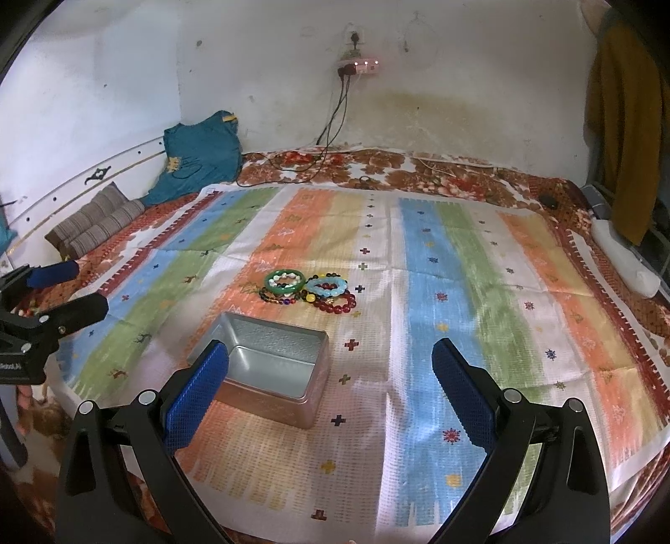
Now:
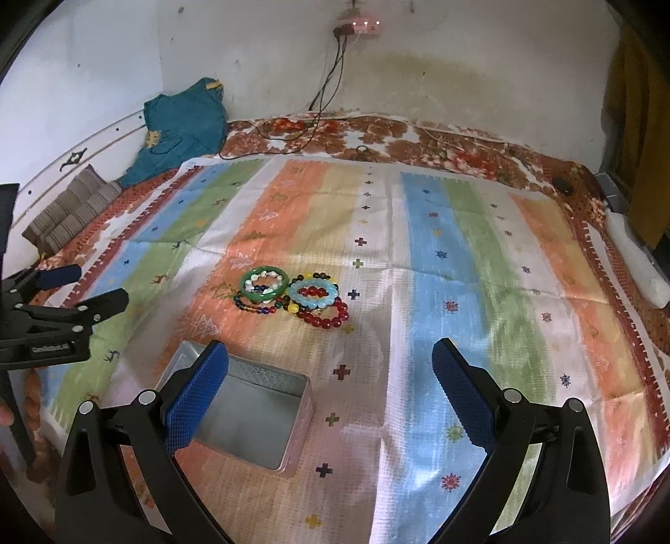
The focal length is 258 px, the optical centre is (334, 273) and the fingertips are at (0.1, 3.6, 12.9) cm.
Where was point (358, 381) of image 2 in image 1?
[365, 350]
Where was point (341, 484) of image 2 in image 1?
[353, 431]
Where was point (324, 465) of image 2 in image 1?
[338, 416]
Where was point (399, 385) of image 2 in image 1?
[399, 353]
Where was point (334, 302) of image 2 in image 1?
[344, 293]
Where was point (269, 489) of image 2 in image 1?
[288, 440]
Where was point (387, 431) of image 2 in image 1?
[391, 385]
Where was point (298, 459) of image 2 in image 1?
[315, 411]
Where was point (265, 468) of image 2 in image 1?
[289, 401]
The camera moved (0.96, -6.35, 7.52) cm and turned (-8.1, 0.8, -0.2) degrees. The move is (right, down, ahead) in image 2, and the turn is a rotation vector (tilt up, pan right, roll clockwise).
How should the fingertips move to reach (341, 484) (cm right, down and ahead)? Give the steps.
Match in image 1: (353, 431)
Lens distortion: too large to triangulate
Depth ≈ 17.8 cm
Right of the camera ≈ 0.7 cm
Down from the camera ≈ 19.4 cm
From the fingertips = (right, down, depth) − fingertips = (0.7, 19.4, 17.8) − (0.1, 3.6, 12.9) = (0.6, 15.8, 4.9) cm
Between the fingers? no
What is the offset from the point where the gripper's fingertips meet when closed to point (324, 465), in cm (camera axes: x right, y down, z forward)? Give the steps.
Match in image 1: (338, 416)
Lens distortion: too large to triangulate
Depth ≈ 19.6 cm
Right of the camera ≈ -1.0 cm
Down from the camera ≈ 18.3 cm
From the fingertips = (right, down, depth) − fingertips = (-1.0, 18.3, 19.6) − (0.1, 3.6, 12.9) = (-1.1, 14.7, 6.7) cm
Between the fingers? no
